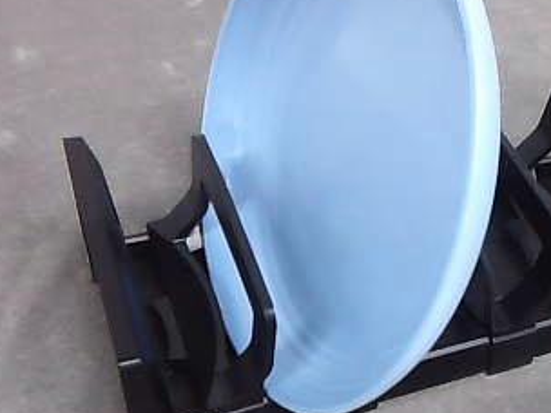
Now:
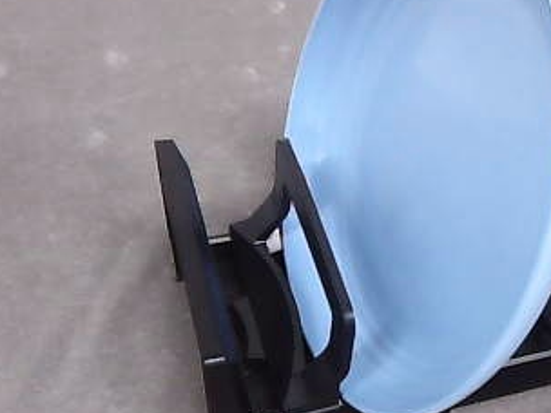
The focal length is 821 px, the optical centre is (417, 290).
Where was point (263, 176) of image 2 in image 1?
[181, 173]
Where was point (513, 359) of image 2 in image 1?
[438, 350]
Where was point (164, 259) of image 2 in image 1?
[78, 261]
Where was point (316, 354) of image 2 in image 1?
[239, 352]
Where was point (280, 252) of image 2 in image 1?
[200, 250]
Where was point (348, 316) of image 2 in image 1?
[269, 312]
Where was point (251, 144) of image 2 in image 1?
[168, 140]
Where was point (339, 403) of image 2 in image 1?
[264, 400]
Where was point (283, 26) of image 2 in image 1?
[200, 20]
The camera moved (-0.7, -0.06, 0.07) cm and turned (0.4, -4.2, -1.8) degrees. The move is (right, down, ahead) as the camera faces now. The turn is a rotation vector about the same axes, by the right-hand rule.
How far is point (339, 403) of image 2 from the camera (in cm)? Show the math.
Match in image 1: (264, 400)
Lens distortion: small
Corrected for the turn = (264, 400) rotated by (-0.4, 4.2, 1.8) degrees = (322, 401)
Disparity in x = 322 - 339 = -17 px
Pixels from centre = 322 - 417 = -95 px
Depth = (focal length * move right - pixels from centre * move ahead) / disparity = (821 * (-0.7) - (-95) * 0.07) / (-17) = (-574.7 - (-6.65)) / (-17) = -568.05 / (-17) = 33.4 cm
